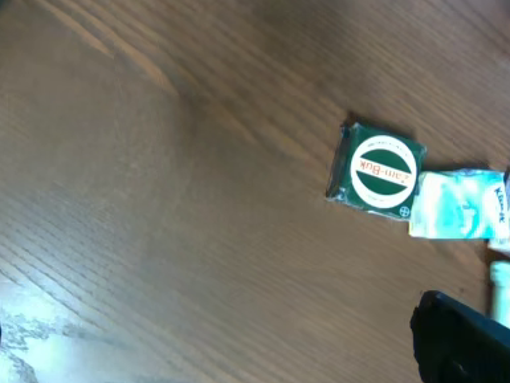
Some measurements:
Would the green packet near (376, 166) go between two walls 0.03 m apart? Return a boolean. False
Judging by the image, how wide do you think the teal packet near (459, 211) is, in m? 0.052 m
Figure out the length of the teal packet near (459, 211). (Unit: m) 0.076 m
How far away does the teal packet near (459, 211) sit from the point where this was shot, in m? 0.332 m
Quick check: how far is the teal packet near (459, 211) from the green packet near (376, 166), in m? 0.074 m
